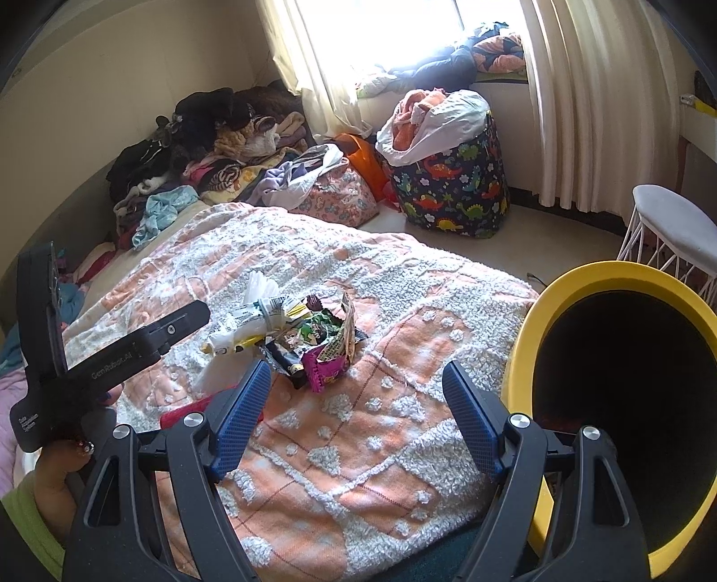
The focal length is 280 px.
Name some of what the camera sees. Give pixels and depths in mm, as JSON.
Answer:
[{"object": "yellow-rimmed black bin", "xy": [551, 314], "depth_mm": 168}]

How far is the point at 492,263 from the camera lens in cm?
97.6

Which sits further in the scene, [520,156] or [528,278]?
[520,156]

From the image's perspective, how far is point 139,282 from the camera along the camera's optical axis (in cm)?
52.8

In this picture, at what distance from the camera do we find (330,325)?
0.777ft

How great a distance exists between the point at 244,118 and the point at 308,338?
5.405 ft

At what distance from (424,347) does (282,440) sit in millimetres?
129

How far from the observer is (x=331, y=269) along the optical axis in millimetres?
314

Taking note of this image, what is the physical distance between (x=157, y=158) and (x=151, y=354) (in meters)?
1.771

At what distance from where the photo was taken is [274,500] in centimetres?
13.8

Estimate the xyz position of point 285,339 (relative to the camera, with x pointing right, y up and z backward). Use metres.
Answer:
(-0.056, -0.036, -0.210)

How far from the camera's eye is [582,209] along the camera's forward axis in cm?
82.8

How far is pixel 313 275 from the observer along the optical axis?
312 millimetres

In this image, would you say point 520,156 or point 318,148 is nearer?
point 520,156

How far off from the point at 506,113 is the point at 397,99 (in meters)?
0.640

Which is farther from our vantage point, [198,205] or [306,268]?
[198,205]

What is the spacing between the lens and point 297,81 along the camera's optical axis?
1.455 meters

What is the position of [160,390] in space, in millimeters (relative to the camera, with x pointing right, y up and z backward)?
(-212, -105, -228)
